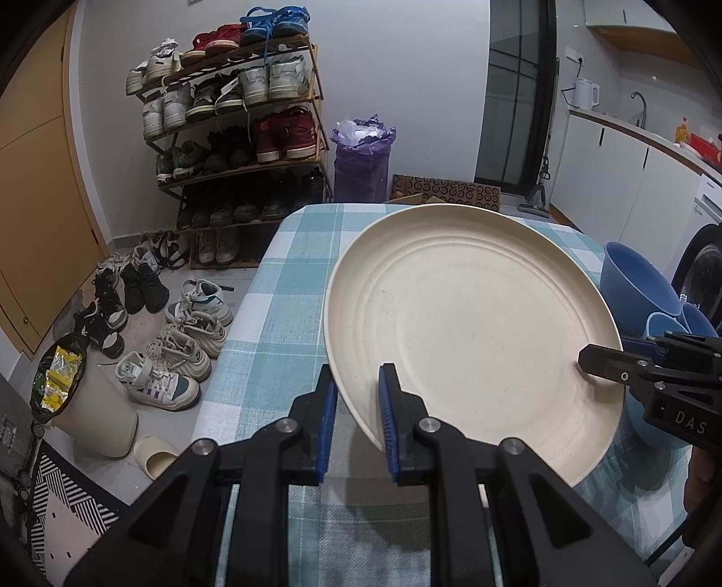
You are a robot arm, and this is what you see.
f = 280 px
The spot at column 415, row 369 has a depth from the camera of 13.6cm.
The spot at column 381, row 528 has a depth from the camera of 14.1cm.
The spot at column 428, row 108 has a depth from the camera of 86.8cm.
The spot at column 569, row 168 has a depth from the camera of 133.8cm.
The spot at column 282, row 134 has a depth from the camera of 74.2cm.
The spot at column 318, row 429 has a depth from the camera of 7.7cm.
